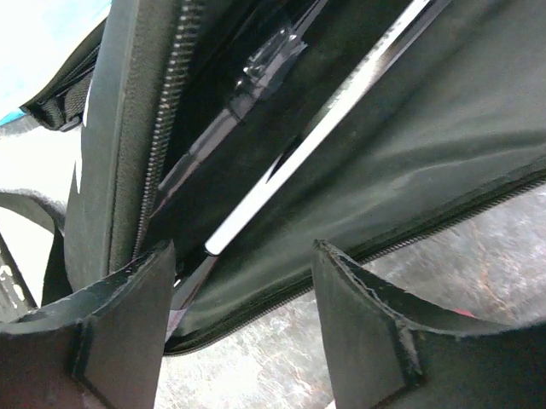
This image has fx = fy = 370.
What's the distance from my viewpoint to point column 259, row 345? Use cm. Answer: 23.0 cm
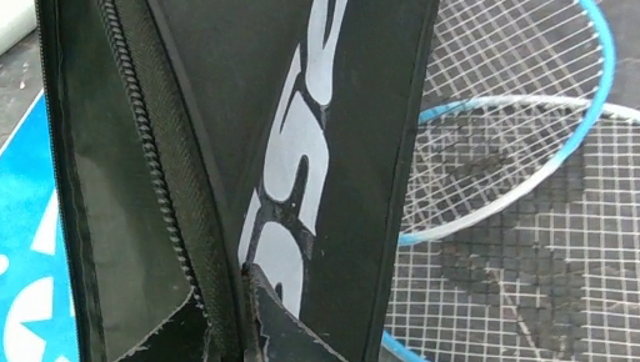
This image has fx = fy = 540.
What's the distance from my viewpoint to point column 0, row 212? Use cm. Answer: 42.9 cm
